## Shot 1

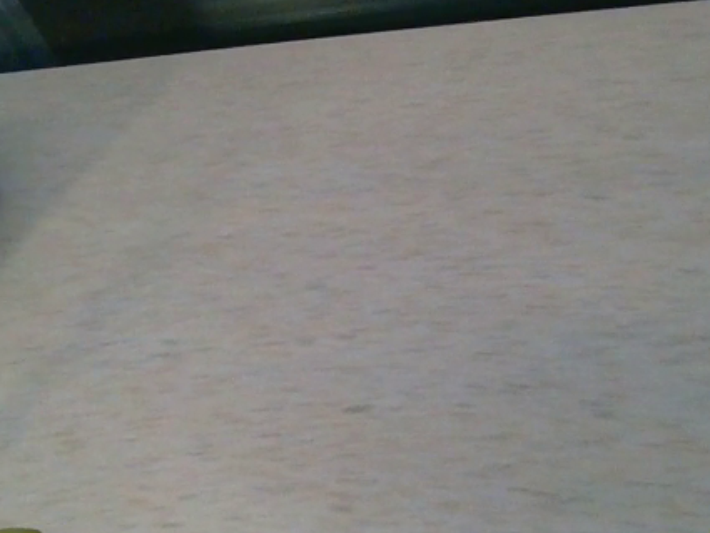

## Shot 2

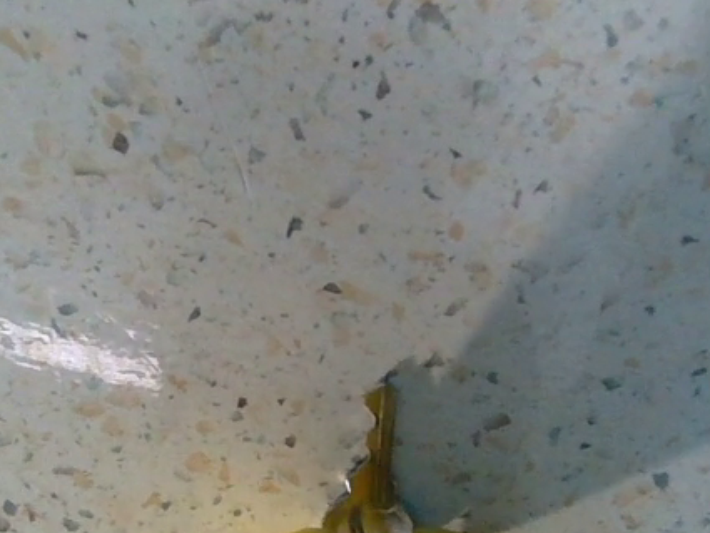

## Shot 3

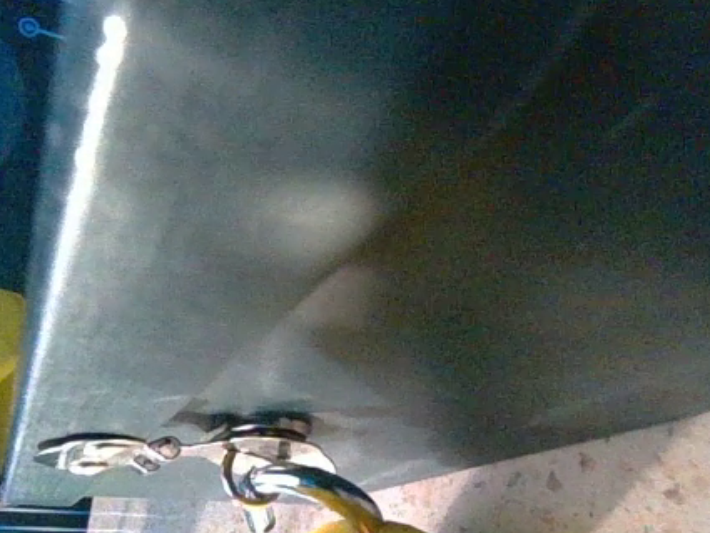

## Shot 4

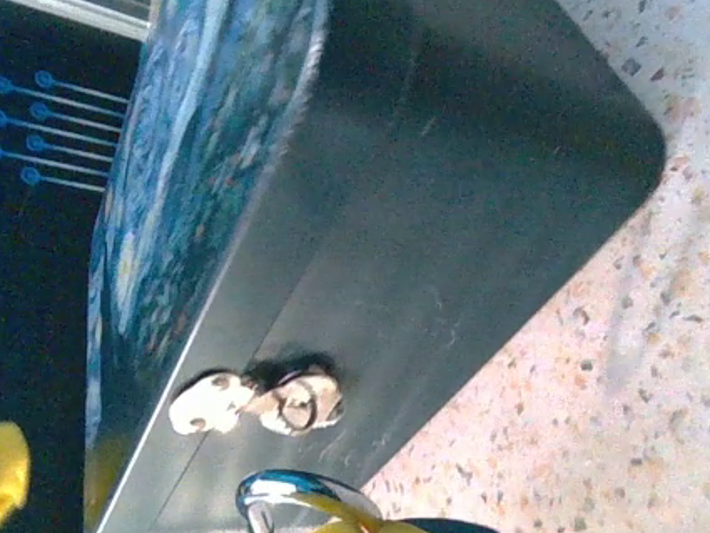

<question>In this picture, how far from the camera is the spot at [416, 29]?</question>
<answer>9.7 centimetres</answer>
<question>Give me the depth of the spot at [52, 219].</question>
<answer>72.5 centimetres</answer>
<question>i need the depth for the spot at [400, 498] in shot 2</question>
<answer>8.9 centimetres</answer>
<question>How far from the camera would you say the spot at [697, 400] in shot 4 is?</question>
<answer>11.0 centimetres</answer>
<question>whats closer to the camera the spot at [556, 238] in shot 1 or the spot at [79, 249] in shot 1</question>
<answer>The spot at [556, 238] in shot 1</answer>
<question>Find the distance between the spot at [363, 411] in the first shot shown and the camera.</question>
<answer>28.0 centimetres</answer>
